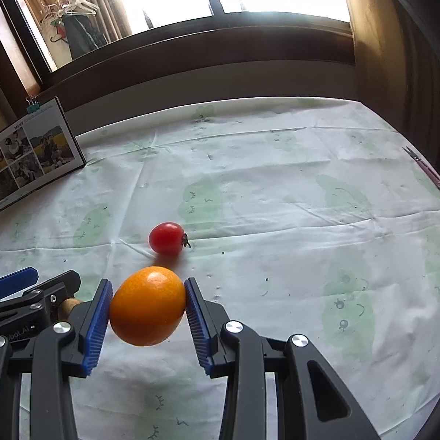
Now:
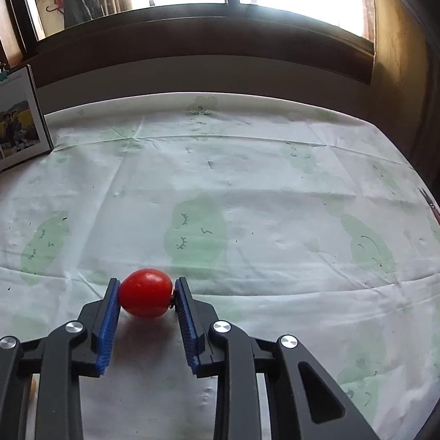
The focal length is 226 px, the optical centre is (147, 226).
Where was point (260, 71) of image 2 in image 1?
[254, 74]
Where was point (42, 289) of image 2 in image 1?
[93, 254]
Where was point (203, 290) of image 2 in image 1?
[208, 234]
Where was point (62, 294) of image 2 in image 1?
[109, 254]
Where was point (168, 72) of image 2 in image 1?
[173, 88]
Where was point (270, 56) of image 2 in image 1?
[260, 59]
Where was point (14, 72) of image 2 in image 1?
[45, 103]
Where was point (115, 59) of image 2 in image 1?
[125, 82]
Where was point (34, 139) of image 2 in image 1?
[69, 157]
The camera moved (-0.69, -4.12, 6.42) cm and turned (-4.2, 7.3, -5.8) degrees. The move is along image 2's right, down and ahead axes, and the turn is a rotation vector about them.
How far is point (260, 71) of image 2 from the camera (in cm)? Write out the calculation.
Same point in image 1: (254, 74)
Lens distortion: too large to triangulate
Estimated depth ~ 44.0 cm
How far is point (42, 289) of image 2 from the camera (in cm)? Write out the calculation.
Same point in image 1: (93, 254)
Lens distortion: too large to triangulate
Estimated depth ~ 14.8 cm
